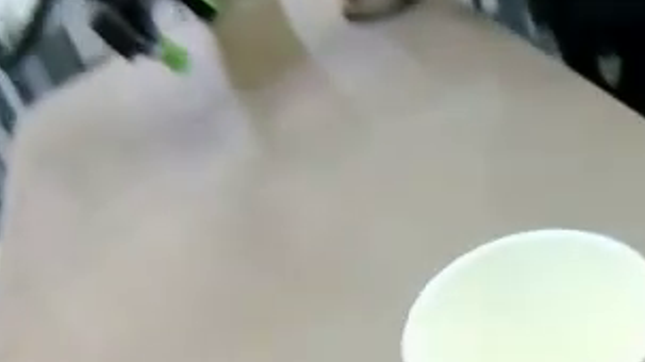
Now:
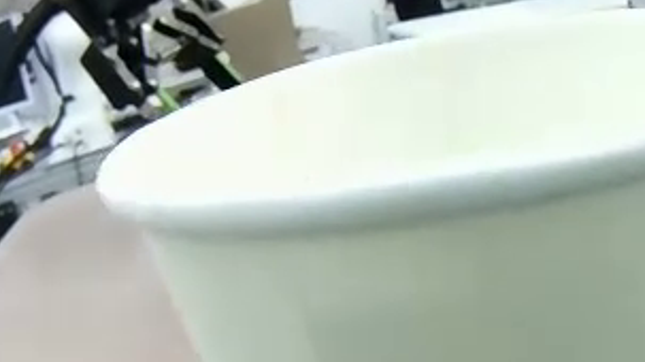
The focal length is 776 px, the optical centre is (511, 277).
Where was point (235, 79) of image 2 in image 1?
[211, 7]
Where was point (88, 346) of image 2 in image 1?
[158, 264]
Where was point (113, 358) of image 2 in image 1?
[187, 273]
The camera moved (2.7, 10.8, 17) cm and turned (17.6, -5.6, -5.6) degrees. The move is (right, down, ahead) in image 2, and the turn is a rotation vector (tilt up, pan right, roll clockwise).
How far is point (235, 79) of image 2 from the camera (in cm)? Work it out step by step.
Same point in image 1: (211, 7)
Lens distortion: too large to triangulate
Depth ≈ 64.6 cm
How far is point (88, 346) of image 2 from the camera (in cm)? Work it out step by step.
Same point in image 1: (158, 264)
Lens distortion: too large to triangulate
Depth ≈ 44.6 cm
